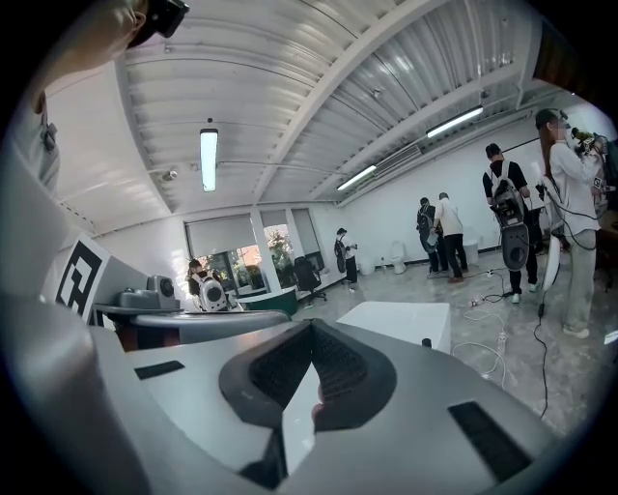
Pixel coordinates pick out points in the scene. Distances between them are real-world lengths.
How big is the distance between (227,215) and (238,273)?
4.437ft

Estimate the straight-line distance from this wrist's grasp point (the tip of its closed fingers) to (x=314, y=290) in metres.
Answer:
3.958

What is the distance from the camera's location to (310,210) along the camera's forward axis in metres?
4.315

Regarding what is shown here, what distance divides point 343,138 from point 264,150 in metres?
1.326

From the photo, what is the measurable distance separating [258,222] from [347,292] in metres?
2.723

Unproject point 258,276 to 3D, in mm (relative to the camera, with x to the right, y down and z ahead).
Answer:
(-1311, 630, 3346)

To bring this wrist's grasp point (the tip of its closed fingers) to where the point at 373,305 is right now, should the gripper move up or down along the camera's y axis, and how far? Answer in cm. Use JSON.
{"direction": "down", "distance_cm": 44.0}

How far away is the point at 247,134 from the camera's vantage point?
4.985ft

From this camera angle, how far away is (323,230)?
4.443m

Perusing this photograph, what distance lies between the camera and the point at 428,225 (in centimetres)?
219.9

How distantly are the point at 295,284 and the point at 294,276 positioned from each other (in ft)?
0.785

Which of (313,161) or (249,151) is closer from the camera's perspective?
(249,151)

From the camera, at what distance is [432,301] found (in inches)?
66.22

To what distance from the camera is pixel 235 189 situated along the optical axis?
2.632 metres

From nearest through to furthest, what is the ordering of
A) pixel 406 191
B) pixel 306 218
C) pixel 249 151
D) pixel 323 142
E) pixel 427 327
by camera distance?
pixel 427 327, pixel 249 151, pixel 323 142, pixel 406 191, pixel 306 218

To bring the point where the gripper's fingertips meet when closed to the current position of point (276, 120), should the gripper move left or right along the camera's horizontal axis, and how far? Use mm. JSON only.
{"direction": "left", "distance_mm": 448}

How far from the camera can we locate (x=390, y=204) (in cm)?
366.9

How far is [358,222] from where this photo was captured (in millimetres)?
4632

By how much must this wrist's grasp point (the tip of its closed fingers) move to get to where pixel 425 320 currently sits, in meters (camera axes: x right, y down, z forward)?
(0.779, 0.432, 0.690)

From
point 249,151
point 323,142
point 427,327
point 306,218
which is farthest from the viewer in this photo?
point 306,218

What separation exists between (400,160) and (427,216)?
1457 mm

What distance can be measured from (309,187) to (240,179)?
5.910 feet

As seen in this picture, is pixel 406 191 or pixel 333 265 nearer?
pixel 406 191

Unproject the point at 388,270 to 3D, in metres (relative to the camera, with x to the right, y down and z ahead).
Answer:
(2.176, 0.588, 3.901)

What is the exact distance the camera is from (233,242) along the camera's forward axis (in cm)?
309.7

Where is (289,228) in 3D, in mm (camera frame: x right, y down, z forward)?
(-641, -570, 3879)

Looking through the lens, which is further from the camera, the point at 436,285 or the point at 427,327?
the point at 436,285
